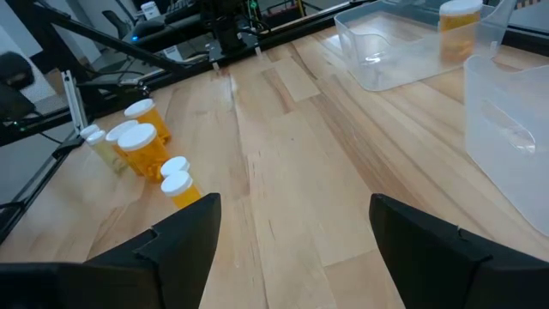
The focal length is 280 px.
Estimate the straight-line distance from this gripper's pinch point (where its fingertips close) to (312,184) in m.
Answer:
0.173

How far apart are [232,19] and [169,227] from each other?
0.645m

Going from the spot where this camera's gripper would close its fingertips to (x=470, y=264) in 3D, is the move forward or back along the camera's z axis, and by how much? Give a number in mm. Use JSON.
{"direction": "back", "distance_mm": 49}

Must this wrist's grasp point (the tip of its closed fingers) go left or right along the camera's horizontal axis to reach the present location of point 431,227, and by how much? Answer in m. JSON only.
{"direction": "right", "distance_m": 0.032}

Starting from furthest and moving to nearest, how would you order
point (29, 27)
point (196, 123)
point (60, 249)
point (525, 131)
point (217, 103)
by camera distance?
point (29, 27), point (217, 103), point (196, 123), point (60, 249), point (525, 131)

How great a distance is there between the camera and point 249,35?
2.253 ft

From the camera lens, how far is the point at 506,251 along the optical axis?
0.063 m

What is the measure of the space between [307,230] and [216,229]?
15.2 cm

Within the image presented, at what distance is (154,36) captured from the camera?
2.772ft

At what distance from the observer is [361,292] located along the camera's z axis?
18.7cm

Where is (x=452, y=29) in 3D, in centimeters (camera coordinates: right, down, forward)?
(22.0, -15.5, 34.0)

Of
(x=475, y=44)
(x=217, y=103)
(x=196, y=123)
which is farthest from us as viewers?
(x=217, y=103)

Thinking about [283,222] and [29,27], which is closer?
[283,222]

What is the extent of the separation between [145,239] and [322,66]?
1.583 ft

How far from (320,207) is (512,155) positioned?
145 mm

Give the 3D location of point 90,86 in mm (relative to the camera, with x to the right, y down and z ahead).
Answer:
(-409, -155, 618)

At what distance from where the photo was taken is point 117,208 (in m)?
0.344

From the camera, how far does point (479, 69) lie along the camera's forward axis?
215 mm

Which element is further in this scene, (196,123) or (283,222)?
(196,123)

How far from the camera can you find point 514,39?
0.363 m

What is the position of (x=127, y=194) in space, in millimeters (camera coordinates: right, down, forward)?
(-190, 50, 362)

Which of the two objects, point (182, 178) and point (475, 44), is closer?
point (182, 178)

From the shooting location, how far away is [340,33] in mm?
428

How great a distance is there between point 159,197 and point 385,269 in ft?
0.847

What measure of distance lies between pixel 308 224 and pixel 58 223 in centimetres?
32.7

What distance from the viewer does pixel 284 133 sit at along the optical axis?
36.7 centimetres

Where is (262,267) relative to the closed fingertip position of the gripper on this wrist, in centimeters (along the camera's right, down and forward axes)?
(-1.9, 7.0, 11.4)
